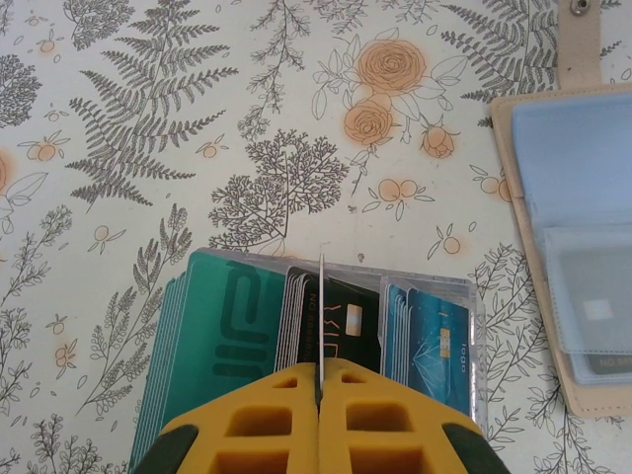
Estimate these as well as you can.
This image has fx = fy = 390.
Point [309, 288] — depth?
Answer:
131 mm
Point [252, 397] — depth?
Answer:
73 mm
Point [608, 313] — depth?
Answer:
169 mm
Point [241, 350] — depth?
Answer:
132 mm
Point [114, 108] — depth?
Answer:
234 mm
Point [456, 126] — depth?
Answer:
212 mm
